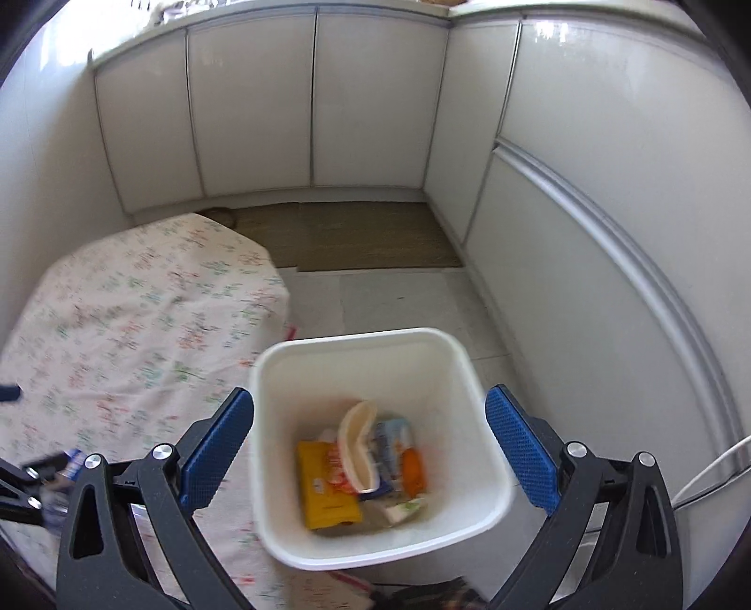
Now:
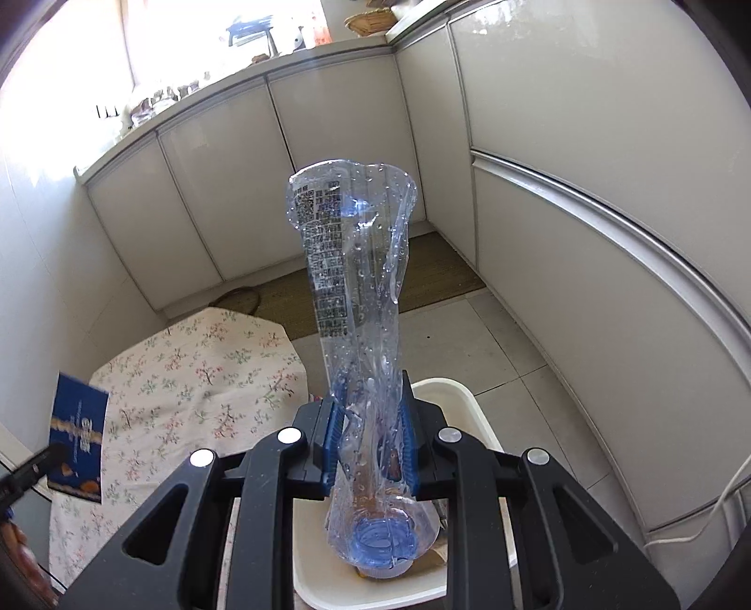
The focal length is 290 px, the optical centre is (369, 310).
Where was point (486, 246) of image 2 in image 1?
[479, 228]
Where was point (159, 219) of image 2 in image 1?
[158, 119]
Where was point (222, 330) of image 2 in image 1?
[203, 237]
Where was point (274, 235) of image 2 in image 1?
[269, 162]
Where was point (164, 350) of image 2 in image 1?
[135, 247]
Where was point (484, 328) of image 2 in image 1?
[455, 304]
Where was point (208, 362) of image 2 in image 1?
[183, 266]
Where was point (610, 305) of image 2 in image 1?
[592, 312]
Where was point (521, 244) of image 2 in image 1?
[518, 236]
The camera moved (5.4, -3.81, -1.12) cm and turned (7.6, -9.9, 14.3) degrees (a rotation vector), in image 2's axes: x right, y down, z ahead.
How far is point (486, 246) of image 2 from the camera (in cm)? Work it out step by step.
In image 1: (479, 228)
Lens distortion: too large to triangulate
Depth by eye ≈ 62.9 cm
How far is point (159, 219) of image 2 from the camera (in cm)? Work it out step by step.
In image 1: (158, 119)
Lens distortion: too large to triangulate
Depth by eye ≈ 79.9 cm
